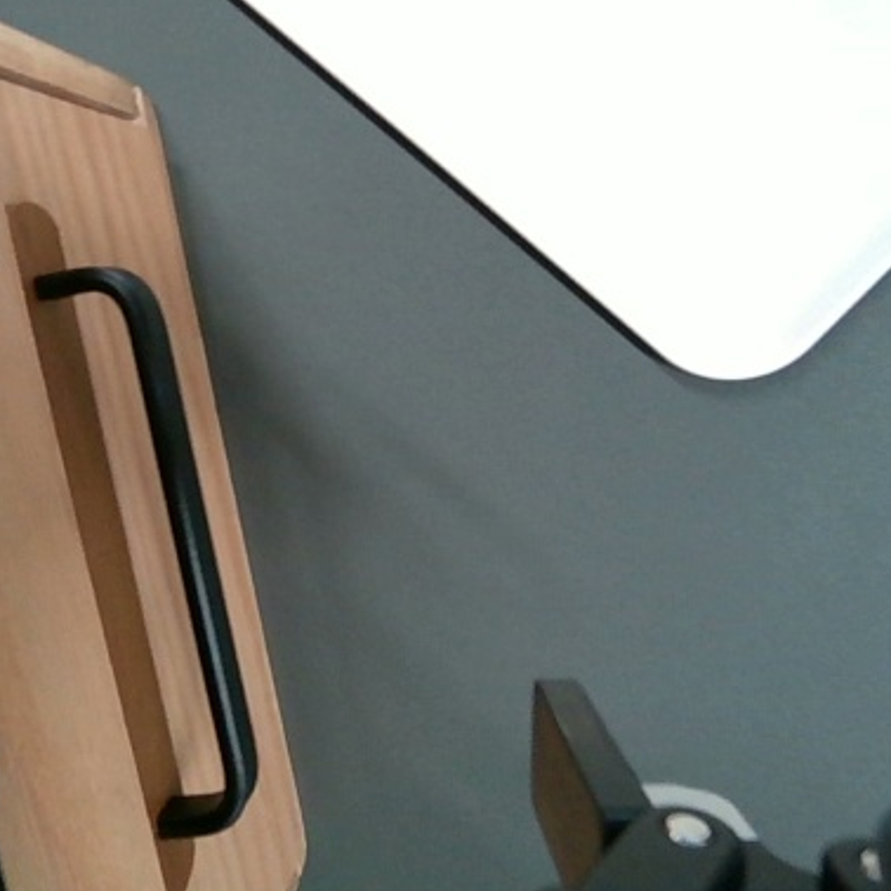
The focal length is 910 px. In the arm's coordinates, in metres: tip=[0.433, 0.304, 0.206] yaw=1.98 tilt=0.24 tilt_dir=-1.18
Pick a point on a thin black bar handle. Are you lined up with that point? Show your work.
Thin black bar handle: pixel (194, 814)
Where the gripper would land: (420, 448)
Offset right in the image ≈ -0.050 m
Offset up in the image ≈ -0.086 m
Image right, in the arm's axes = (cos(yaw), sin(yaw)) = (cos(1.98), sin(1.98)) = (-0.398, 0.917)
Image up, in the arm's axes = (-sin(yaw), cos(yaw)) = (-0.917, -0.398)
Move = offset right · image right + offset up · image up = -0.050 · (-0.398, 0.917) + (-0.086) · (-0.917, -0.398) = (0.099, -0.012) m
Target = tip + move = (0.433, 0.304) + (0.099, -0.012) = (0.532, 0.292) m
Length of the move = √(0.099² + (-0.012)²) = 0.100 m
Lined up (within 0.02 m)? 0.100 ≥ 0.02, so no
